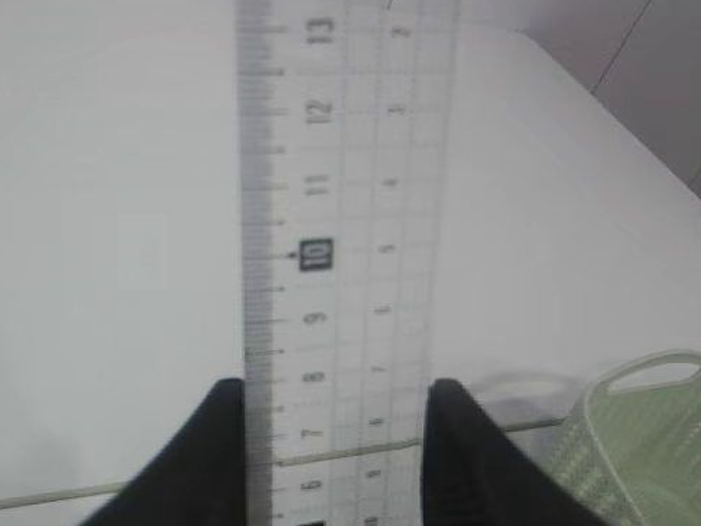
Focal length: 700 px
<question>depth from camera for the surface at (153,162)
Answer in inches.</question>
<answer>Roughly 19.8 inches</answer>
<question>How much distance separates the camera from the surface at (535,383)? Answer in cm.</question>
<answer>Roughly 46.4 centimetres</answer>
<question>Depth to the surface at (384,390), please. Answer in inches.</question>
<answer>Roughly 5.1 inches</answer>
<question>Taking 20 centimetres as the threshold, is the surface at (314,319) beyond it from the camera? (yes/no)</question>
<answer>No</answer>
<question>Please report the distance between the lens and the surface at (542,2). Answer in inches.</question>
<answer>Roughly 37.0 inches</answer>
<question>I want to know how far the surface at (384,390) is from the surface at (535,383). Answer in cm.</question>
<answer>Roughly 35.8 centimetres</answer>
